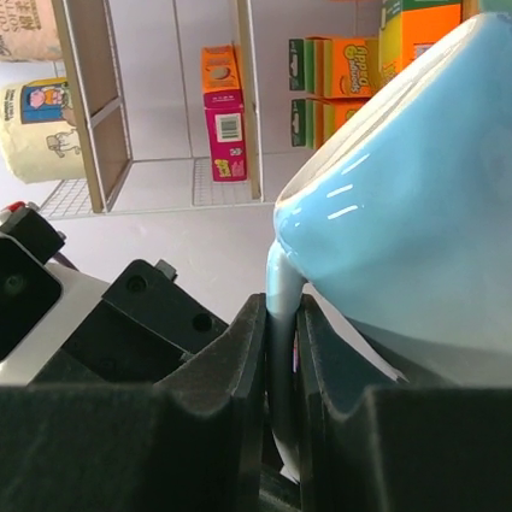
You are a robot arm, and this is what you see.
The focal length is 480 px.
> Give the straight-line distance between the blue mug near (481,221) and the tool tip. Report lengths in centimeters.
7
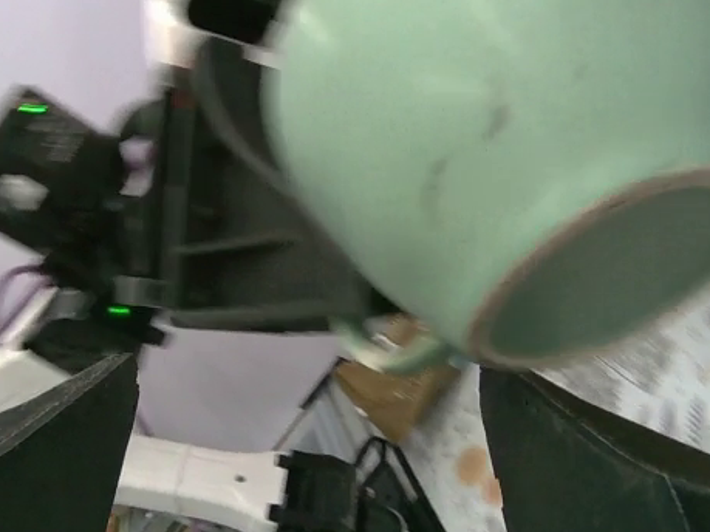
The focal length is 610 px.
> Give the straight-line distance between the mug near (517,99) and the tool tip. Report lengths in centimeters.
9
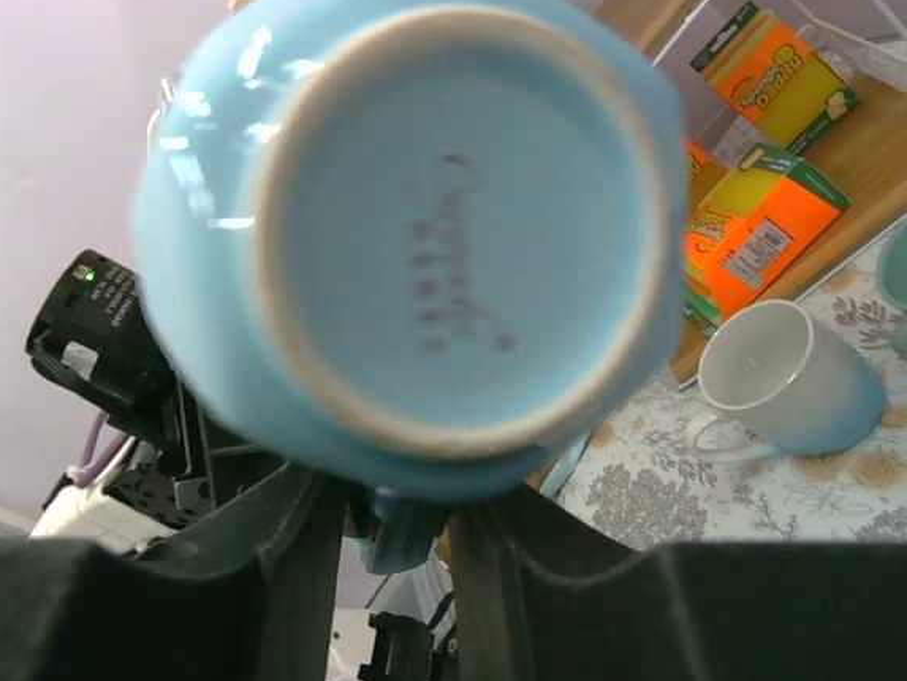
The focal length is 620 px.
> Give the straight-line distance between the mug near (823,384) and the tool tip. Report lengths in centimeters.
37
